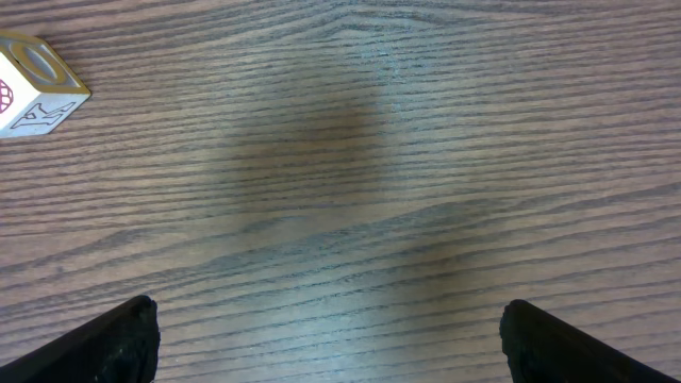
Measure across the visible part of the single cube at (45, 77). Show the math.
True span ≈ 3.9 cm
Edges: (45, 43), (45, 133)
Apparent span = 133 - 43 = 90 px
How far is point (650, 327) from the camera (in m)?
0.177
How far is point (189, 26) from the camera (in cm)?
14.8
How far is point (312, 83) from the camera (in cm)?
15.2
